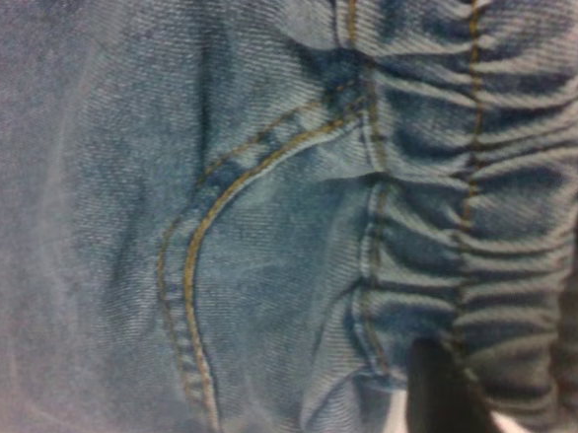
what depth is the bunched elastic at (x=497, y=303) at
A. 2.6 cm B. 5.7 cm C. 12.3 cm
C
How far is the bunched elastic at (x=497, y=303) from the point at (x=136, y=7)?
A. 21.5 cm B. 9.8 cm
B
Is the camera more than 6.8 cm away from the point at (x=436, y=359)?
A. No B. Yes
B
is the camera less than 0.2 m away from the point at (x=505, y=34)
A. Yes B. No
A
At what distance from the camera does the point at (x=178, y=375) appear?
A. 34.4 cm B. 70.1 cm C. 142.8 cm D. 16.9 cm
D
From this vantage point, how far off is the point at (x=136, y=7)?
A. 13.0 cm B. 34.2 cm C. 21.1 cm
A
